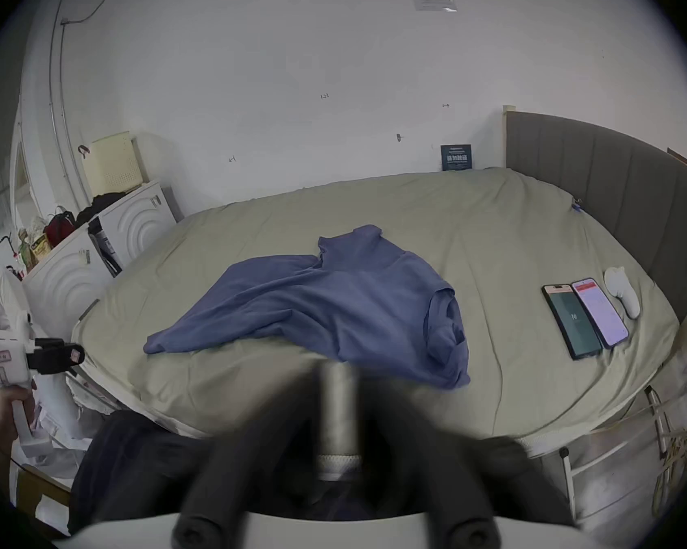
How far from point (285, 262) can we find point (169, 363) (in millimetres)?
352

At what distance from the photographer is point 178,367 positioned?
35.4 centimetres

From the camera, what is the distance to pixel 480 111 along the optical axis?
0.866 meters

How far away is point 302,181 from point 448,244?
0.999 meters

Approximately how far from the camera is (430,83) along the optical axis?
83.6 centimetres

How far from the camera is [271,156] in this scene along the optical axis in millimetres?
1170

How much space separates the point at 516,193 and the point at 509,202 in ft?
0.308

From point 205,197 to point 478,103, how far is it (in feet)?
5.896

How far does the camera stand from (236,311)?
440mm

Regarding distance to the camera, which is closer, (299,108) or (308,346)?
(308,346)

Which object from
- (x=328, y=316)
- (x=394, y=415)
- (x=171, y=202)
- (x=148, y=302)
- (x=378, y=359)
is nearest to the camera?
(x=394, y=415)

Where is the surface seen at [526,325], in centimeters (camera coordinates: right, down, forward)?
(30.0, 8.7, 29.6)

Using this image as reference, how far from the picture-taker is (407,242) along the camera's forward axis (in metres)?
0.545

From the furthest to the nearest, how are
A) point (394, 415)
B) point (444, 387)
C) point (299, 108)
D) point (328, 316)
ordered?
point (299, 108), point (328, 316), point (444, 387), point (394, 415)

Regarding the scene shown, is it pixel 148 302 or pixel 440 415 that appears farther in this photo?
pixel 148 302

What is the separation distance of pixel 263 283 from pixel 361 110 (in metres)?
1.020

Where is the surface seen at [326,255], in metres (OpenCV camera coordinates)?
(-0.041, -0.044, 0.535)

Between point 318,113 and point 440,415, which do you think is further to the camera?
point 318,113

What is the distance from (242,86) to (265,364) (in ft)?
4.542

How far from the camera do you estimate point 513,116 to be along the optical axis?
2.367ft

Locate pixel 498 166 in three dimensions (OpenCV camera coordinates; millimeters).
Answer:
(884, -603, 1022)

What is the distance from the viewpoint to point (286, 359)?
0.349 metres

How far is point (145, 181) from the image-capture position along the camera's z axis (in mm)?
1267
